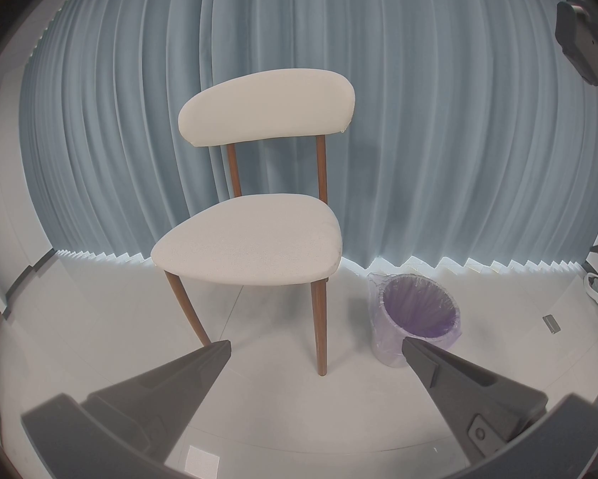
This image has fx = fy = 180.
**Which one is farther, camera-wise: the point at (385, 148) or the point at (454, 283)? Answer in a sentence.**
The point at (454, 283) is more distant.

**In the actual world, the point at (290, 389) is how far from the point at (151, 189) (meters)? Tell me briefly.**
~1.095 m

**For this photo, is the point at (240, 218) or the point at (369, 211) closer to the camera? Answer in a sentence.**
The nearer one is the point at (240, 218).

